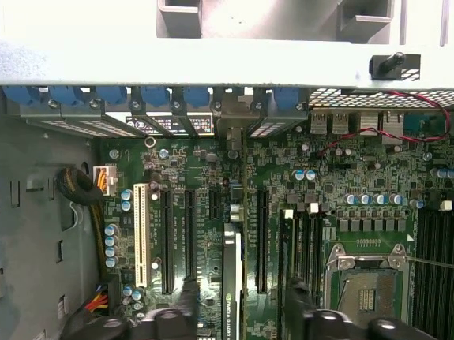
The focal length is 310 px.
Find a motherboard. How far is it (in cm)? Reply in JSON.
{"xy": [265, 212], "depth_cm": 26.6}
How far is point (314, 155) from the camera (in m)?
0.264
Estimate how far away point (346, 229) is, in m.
0.270
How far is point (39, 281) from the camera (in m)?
0.184
